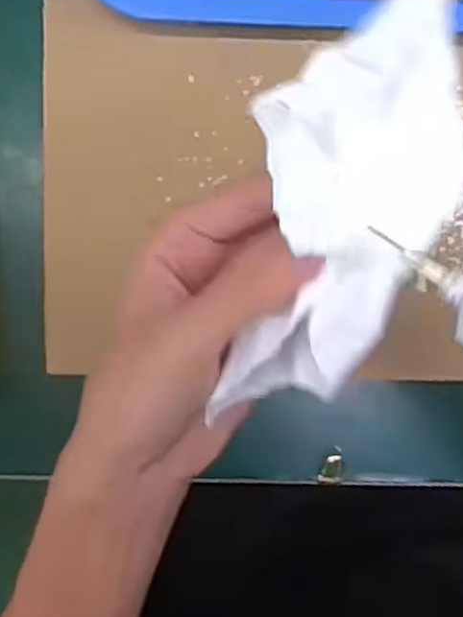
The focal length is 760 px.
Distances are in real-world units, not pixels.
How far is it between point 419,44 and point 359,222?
0.057 m

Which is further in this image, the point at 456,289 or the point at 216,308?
the point at 216,308

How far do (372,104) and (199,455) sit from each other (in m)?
0.144

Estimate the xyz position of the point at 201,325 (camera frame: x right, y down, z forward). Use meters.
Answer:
(-0.010, 0.006, 0.243)

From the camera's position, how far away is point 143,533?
0.302 m

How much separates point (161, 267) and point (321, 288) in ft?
0.213

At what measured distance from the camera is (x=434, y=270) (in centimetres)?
21.6

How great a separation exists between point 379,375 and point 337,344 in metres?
0.195

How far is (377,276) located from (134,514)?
0.446 feet

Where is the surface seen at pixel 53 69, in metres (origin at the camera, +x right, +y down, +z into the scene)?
(-0.092, -0.123, 0.390)

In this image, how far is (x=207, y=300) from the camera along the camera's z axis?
0.242m

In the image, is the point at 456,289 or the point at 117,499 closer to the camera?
the point at 456,289

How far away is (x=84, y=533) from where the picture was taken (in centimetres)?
29.3

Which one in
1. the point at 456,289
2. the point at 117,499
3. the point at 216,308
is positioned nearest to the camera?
the point at 456,289

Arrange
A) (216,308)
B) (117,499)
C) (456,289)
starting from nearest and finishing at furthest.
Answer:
(456,289) → (216,308) → (117,499)

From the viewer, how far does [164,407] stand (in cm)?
25.6

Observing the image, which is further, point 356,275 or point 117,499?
point 117,499

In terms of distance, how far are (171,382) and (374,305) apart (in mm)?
71

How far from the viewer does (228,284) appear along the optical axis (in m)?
0.242

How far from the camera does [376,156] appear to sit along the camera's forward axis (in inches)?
8.83

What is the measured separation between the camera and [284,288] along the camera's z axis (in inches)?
9.47

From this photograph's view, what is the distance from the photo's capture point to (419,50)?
0.227 m

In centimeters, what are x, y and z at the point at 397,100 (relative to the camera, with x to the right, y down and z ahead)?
(4.9, -6.2, 22.4)
